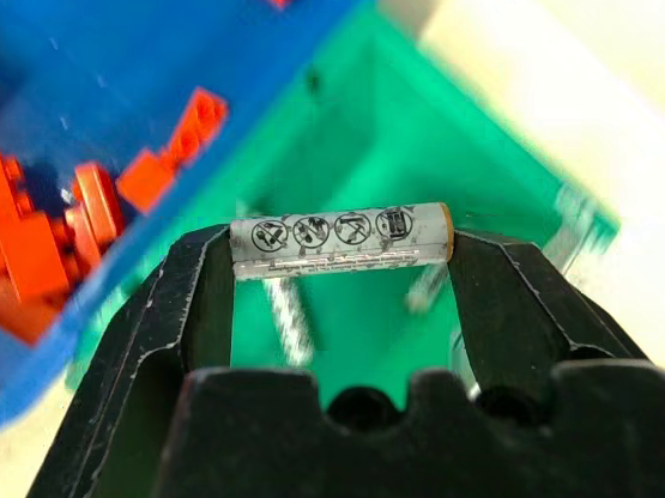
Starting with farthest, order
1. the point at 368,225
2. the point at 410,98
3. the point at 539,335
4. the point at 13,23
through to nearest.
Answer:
the point at 13,23 → the point at 410,98 → the point at 368,225 → the point at 539,335

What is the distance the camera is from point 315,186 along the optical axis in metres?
0.20

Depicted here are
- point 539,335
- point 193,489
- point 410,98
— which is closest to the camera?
point 193,489

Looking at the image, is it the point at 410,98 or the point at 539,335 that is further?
the point at 410,98

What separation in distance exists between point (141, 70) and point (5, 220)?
8.3 cm

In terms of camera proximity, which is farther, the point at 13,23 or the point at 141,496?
the point at 13,23

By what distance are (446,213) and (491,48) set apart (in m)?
0.16

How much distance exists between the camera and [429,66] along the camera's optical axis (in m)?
0.14

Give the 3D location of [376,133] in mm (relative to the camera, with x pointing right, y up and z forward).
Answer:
(18, 47, 193)

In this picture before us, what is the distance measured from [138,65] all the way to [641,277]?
0.25 meters

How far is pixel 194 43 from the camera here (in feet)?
0.66

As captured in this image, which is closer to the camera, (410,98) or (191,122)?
(410,98)

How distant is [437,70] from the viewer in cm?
14.4

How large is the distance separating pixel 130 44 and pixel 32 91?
0.149ft

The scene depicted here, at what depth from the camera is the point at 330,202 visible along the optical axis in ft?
0.67

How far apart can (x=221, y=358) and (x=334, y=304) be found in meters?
0.12

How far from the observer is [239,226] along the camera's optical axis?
10.6cm

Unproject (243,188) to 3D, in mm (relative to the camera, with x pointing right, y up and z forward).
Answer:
(-22, 15, 116)

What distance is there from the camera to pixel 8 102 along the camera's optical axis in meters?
0.19

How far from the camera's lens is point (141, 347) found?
2.39 inches

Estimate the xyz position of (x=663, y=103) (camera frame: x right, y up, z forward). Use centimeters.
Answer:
(16.7, 7.4, 24.4)

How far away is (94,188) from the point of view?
18.2 centimetres

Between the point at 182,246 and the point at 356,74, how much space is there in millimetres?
89
